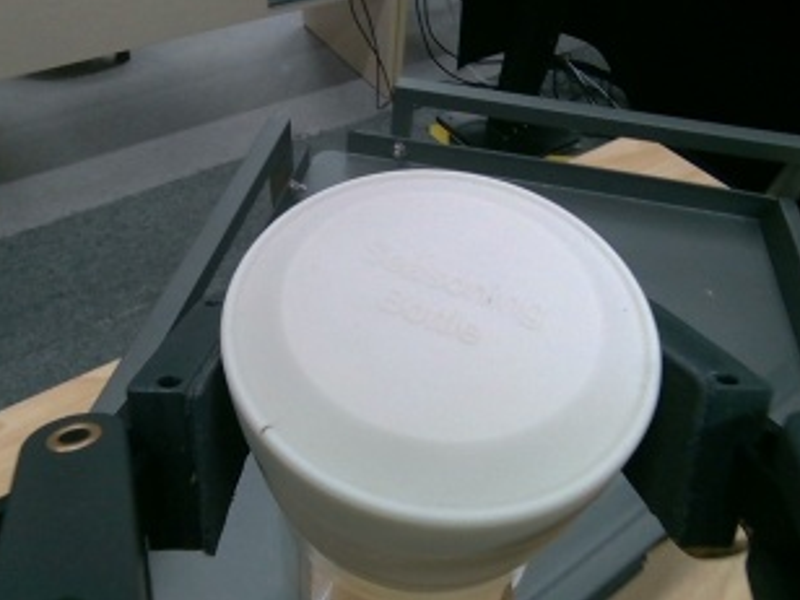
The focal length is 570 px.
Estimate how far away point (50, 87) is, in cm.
203.2
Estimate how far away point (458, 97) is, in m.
0.38
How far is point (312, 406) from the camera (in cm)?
6.1
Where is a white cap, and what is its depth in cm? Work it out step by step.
Location: (440, 357)
Endpoints: (229, 385), (658, 385)
Size in the image = 658 - 229 = 429 px
Actual size ≈ 4.9 cm
Distance = focal length · actual size / size in the image = 570 · 4.9 / 429 = 6.5 cm
